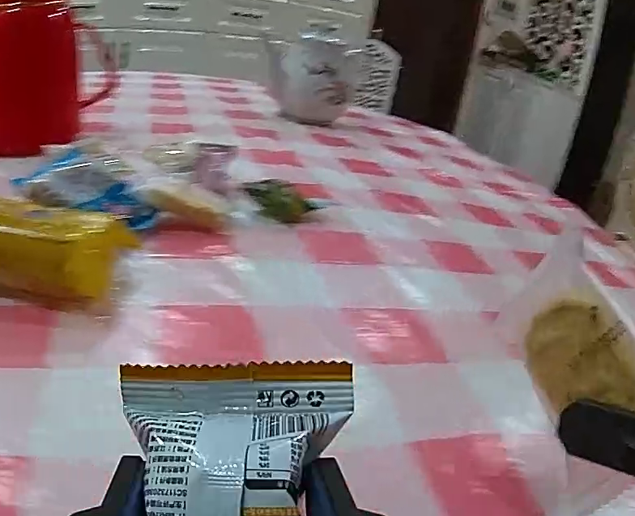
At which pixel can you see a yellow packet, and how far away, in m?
[36, 251], 0.242 m

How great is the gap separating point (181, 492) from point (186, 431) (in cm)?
1.7

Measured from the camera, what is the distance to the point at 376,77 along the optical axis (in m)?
2.65

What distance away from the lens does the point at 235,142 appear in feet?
1.99

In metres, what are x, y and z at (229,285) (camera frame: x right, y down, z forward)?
(-0.055, 0.017, 0.310)

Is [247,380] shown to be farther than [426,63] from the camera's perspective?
No

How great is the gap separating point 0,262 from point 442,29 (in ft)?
12.38

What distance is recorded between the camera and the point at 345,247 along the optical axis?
0.40 metres

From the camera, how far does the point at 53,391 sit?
7.82 inches

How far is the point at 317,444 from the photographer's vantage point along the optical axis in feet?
0.37

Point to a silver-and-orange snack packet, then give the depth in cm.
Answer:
(234, 454), 10.0 cm

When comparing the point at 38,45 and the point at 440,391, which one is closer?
the point at 440,391

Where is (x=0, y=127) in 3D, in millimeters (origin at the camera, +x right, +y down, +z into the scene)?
(-324, -153, 442)

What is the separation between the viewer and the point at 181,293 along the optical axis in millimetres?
291

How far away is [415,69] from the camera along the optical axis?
11.443ft

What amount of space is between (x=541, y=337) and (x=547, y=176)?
11.727ft

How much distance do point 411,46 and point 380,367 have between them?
11.761 ft

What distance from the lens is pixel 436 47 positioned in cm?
345.4

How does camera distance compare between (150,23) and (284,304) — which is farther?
(150,23)

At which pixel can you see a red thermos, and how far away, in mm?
(25,56), 426 mm
